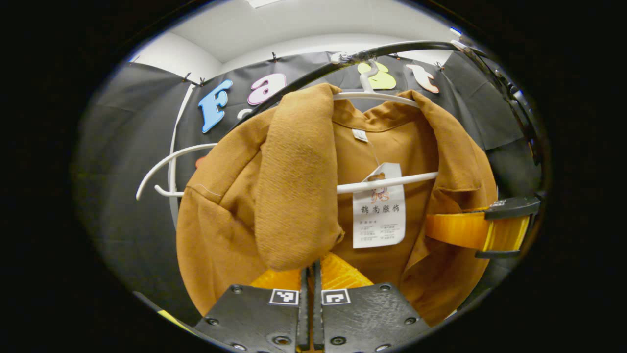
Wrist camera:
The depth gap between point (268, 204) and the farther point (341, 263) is 27 mm.
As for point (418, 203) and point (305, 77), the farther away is point (305, 77).
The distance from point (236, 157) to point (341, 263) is 115 mm.
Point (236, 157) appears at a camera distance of 103 mm.
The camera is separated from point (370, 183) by 123 mm.
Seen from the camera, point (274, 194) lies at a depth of 72 mm.
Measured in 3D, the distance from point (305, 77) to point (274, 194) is 189 mm.
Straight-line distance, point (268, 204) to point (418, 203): 136 mm.
